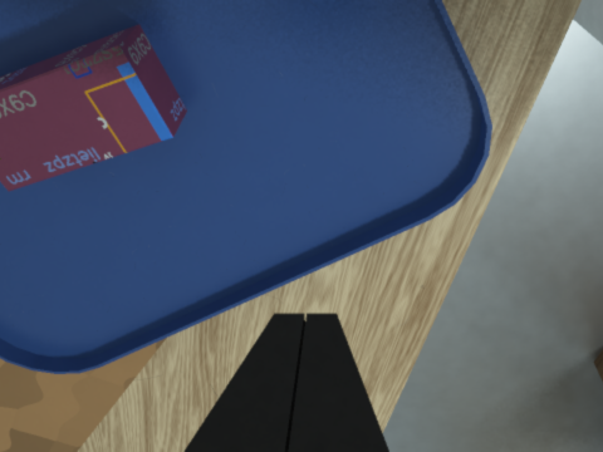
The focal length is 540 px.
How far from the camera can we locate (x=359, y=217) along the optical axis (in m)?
0.270

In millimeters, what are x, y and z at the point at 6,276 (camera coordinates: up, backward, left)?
(-28, -308, 160)

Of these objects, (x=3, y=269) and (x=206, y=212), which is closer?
(x=206, y=212)

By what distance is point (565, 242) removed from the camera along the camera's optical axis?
1.156m

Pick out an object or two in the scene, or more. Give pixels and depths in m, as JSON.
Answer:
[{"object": "box", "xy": [70, 109], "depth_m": 0.215}, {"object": "tray", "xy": [212, 202], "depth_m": 0.270}]

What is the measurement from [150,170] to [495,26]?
16.6cm

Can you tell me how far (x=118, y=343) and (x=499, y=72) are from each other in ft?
0.864

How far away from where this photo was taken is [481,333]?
4.407 ft

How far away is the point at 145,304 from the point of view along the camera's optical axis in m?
0.316

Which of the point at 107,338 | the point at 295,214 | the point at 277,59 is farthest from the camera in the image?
the point at 107,338

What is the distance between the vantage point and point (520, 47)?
0.713ft

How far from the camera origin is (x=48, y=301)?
0.318 m

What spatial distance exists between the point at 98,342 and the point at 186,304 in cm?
6.7

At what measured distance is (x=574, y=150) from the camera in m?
1.019

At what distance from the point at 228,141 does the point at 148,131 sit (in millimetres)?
41

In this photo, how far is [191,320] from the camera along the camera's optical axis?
1.018 ft

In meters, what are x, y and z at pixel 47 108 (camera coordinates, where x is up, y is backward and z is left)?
(0.045, -0.215, 0.097)

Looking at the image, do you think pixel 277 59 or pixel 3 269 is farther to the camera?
pixel 3 269
